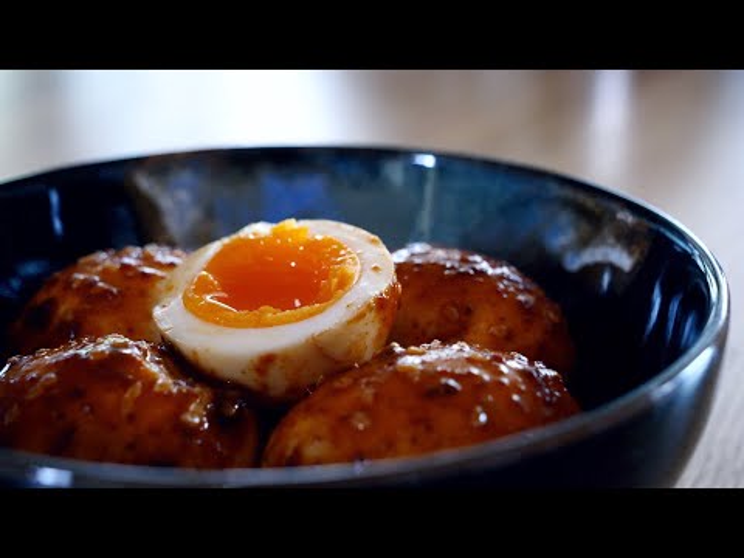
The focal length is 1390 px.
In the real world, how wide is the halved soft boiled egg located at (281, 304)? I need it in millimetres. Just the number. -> 48
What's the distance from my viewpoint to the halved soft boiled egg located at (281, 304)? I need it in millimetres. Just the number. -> 283
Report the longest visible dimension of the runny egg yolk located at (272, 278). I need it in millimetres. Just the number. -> 37
